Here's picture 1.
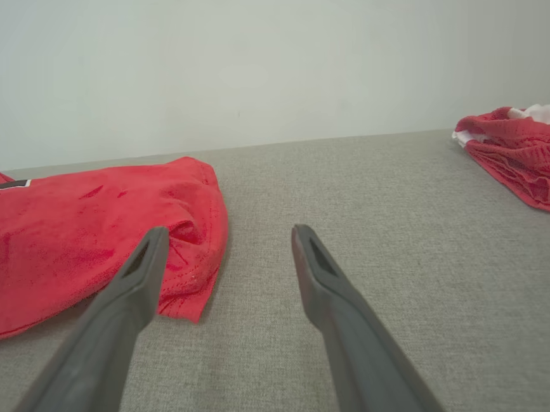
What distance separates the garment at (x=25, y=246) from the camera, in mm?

168

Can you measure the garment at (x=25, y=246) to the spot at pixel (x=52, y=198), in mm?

45

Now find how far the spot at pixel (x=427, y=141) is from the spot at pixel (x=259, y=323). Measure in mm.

307

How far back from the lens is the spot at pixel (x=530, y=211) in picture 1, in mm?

243

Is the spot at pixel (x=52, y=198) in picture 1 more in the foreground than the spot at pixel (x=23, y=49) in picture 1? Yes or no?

yes

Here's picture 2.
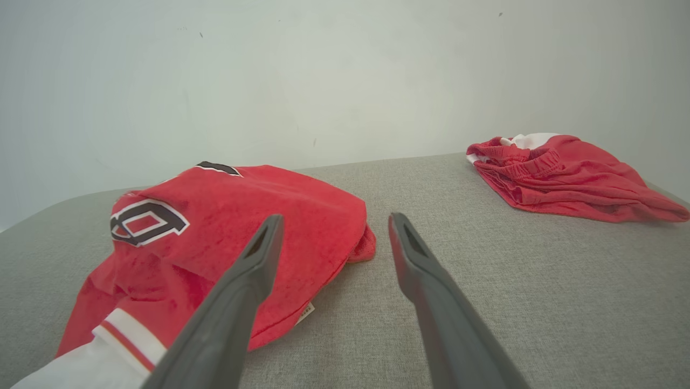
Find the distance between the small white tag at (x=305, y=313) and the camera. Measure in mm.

185

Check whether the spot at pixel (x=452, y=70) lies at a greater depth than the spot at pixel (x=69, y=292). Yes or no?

yes

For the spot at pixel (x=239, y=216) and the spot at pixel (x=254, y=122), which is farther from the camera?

spot at pixel (x=254, y=122)

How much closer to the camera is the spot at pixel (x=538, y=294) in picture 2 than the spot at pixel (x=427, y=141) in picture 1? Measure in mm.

187

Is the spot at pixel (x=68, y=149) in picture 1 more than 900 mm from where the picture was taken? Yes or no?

no

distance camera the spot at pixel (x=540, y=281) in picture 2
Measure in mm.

200

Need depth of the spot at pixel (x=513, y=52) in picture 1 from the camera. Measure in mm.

516

